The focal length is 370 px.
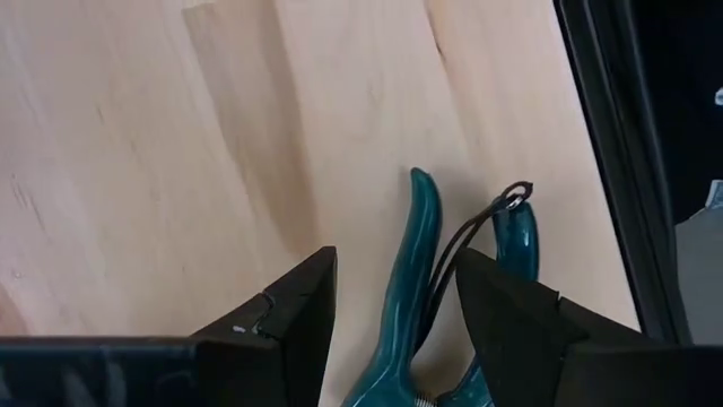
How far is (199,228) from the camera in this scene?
11.5 cm

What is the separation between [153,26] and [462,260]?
0.114 m

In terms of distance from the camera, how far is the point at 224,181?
115 mm

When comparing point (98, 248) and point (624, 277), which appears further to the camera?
point (624, 277)

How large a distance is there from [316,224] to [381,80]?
0.172 ft

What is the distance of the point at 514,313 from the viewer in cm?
7.1

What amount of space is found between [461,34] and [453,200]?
58mm

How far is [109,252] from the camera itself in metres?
0.110

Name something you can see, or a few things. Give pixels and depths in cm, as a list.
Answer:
- shears (420, 215): 11.6 cm

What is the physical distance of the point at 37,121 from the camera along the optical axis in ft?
0.347

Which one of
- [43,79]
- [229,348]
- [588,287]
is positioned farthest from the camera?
[588,287]

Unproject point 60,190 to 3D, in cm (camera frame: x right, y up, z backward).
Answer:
(-9.0, 0.5, -10.7)

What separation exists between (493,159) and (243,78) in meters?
0.089

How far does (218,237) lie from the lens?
0.380ft

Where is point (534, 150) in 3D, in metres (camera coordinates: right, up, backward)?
(0.062, 0.020, -0.133)

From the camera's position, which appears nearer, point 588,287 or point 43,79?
point 43,79

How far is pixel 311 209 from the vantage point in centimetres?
12.0

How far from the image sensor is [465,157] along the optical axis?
12.9cm
